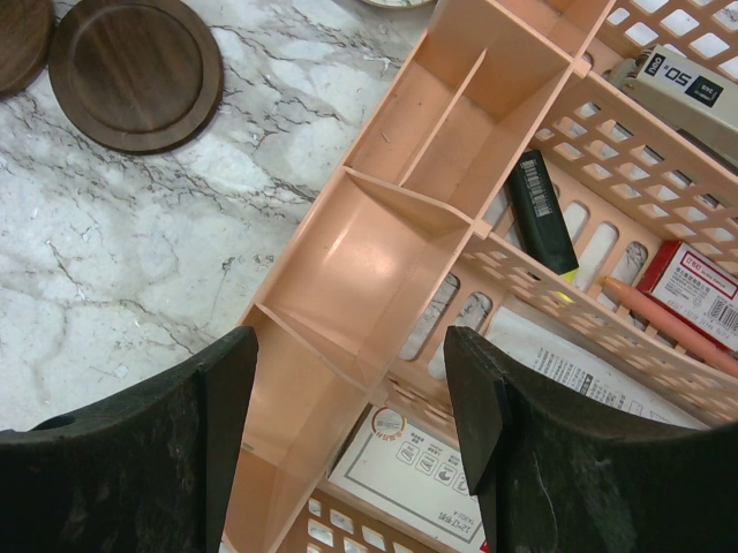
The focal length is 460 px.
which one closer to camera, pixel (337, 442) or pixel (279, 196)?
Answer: That would be pixel (337, 442).
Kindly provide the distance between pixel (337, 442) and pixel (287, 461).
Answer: Around 7.9 cm, point to point.
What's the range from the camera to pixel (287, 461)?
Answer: Close to 24.4 cm.
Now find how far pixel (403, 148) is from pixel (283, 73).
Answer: Somewhere around 8.1 cm.
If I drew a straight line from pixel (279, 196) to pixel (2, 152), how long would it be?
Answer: I get 14.9 cm.
